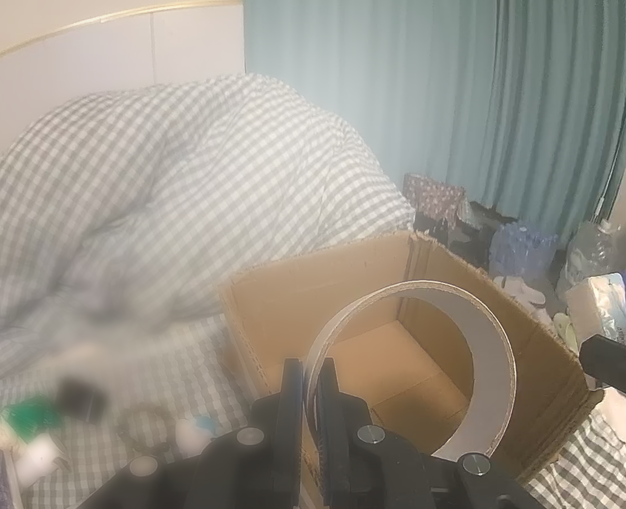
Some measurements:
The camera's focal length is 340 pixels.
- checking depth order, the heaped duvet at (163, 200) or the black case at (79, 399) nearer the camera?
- The black case.
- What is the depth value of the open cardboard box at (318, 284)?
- 35.7 centimetres.
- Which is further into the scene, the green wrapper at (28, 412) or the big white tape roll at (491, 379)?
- The green wrapper.
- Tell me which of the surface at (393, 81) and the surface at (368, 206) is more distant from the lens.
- The surface at (393, 81).
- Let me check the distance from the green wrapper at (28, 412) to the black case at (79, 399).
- 8.0 centimetres.
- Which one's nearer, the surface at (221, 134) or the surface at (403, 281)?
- The surface at (403, 281).
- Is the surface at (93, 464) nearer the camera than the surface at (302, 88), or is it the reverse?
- The surface at (93, 464).
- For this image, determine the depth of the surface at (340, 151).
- 55.6 centimetres.
